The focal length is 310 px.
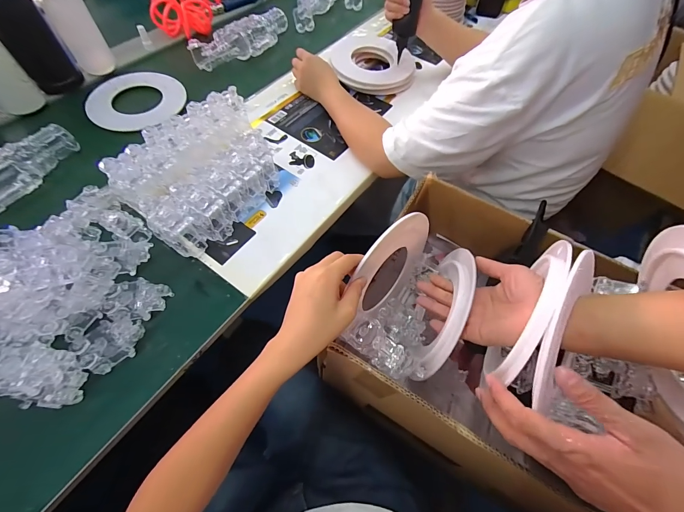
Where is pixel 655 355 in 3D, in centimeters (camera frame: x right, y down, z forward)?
(26.1, 8.3, 25.7)

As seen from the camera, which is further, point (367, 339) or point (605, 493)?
point (367, 339)

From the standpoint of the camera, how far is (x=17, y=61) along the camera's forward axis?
1.851 ft

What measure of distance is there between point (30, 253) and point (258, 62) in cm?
65.8

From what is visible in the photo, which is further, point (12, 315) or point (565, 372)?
point (12, 315)

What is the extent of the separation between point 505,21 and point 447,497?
1215 mm

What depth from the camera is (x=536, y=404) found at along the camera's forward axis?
0.875ft

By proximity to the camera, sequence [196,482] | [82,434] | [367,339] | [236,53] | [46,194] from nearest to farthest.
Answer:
[196,482] < [367,339] < [82,434] < [46,194] < [236,53]

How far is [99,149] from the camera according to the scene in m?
0.603

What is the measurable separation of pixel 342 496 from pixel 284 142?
610 millimetres

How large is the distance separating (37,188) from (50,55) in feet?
0.906

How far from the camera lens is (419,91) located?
0.710 meters

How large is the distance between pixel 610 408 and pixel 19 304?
0.615 metres

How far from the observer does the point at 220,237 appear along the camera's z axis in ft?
1.620

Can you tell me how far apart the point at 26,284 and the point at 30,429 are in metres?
0.182

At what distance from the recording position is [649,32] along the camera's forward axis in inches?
16.21

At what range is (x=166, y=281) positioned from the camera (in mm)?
467

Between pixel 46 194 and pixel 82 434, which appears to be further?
pixel 46 194

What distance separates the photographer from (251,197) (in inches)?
20.60

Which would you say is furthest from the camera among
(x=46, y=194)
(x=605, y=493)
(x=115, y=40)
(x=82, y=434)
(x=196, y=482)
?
(x=115, y=40)

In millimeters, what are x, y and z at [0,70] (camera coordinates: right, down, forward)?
(-586, -318, 530)

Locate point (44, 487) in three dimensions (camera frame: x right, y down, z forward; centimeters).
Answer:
(-36.9, 28.8, 38.3)

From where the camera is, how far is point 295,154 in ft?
1.994
